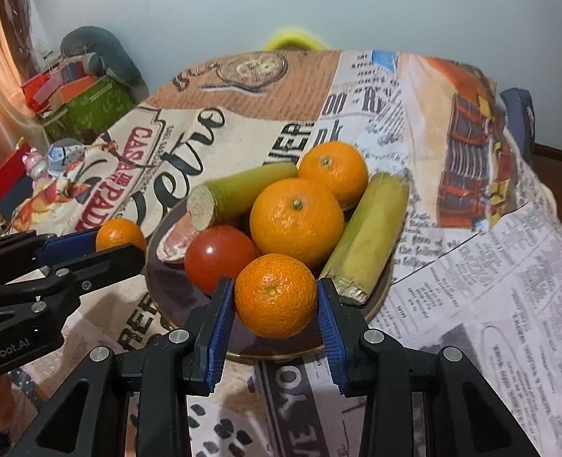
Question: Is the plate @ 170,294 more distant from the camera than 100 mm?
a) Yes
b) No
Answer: a) Yes

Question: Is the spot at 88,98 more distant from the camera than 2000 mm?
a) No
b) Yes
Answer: a) No

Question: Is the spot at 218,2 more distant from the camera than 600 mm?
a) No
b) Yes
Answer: b) Yes

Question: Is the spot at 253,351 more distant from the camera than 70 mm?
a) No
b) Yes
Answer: b) Yes

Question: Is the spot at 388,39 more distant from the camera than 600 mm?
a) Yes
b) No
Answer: a) Yes

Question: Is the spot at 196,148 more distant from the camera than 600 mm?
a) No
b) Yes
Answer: a) No

